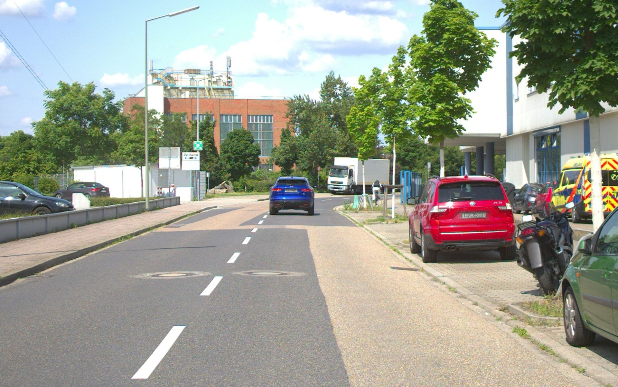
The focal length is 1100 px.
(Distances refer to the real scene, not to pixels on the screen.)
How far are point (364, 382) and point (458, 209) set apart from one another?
511 inches

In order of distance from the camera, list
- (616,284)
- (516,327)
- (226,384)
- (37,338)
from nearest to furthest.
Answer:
(226,384) < (616,284) < (37,338) < (516,327)

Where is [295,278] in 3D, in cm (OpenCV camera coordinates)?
(-19, 143, 1781)

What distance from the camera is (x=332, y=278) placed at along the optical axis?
1799 cm

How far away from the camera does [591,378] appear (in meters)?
8.99

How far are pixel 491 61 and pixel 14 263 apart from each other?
1228cm

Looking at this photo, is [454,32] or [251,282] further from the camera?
[454,32]

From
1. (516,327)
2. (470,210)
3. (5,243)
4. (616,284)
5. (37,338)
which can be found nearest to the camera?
(616,284)

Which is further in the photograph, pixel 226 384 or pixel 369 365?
pixel 369 365

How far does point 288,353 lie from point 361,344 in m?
1.03

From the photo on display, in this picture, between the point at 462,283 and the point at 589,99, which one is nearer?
the point at 589,99

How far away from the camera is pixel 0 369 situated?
29.8ft

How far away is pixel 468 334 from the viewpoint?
11.5 metres

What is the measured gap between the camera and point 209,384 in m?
8.31

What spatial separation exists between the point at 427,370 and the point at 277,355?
56.2 inches

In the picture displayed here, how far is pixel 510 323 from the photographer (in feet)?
41.0

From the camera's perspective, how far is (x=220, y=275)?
18.1 metres

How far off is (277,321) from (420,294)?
13.8 feet

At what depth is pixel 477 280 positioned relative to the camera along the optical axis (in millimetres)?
18209

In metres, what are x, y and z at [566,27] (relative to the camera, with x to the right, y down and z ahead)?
(2.83, -1.75, 12.00)

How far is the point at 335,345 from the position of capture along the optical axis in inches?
412

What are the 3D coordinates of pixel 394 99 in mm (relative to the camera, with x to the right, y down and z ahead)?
(3154, -3220, 39631)

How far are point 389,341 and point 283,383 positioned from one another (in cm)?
260
